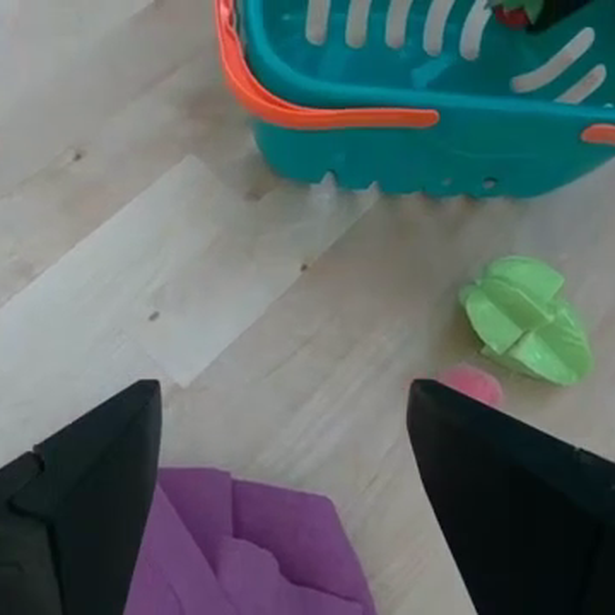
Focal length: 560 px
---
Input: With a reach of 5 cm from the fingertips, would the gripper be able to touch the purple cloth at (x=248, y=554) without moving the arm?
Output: no
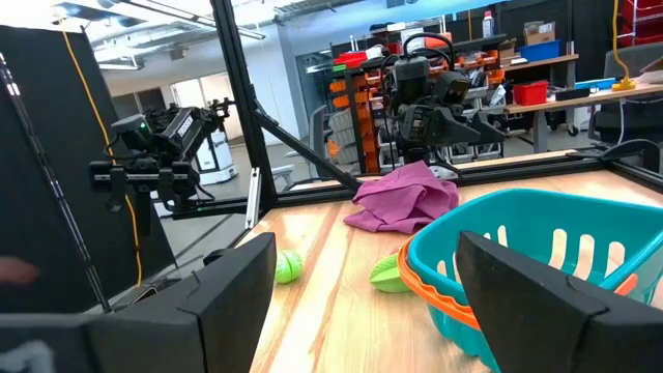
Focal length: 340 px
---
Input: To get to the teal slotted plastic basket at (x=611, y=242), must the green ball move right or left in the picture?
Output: right
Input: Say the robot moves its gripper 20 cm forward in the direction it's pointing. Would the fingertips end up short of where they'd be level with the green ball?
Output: yes
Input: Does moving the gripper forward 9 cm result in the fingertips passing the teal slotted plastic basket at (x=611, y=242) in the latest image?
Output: no
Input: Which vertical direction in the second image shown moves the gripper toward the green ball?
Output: down
